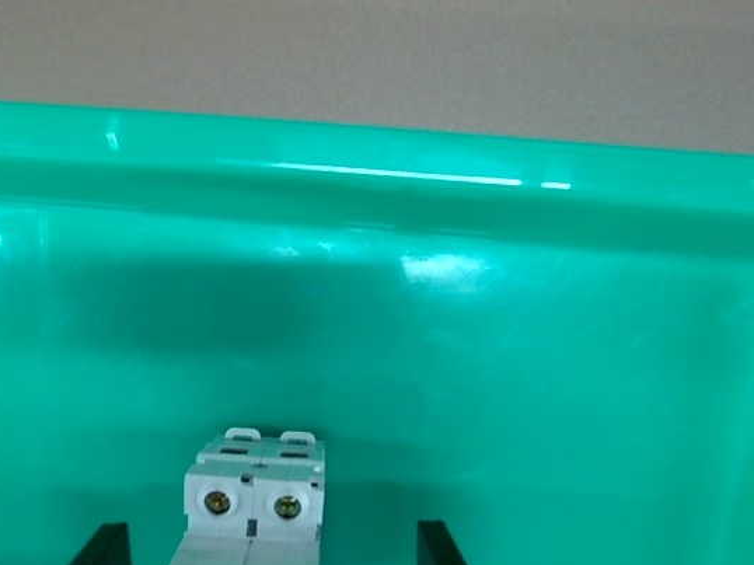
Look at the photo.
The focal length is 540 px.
### What's the left-right separation from the fingertips to the breaker? Measure in mm.
3 millimetres left, roughly.

